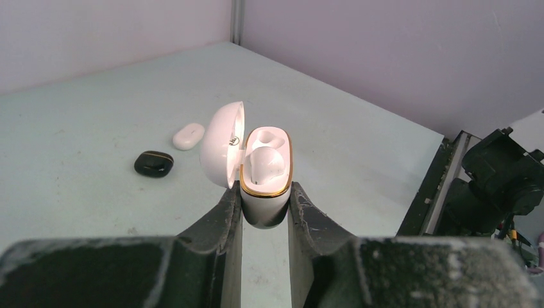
How far from the camera would you say the white charging case seen at <225, 152> is (inches)? A rough figure will do.
=> About 4 in.
Estimate the camera's range to the white earbud seen at <267, 160>. I need it in inches. A rough figure will do.
=> About 4 in.
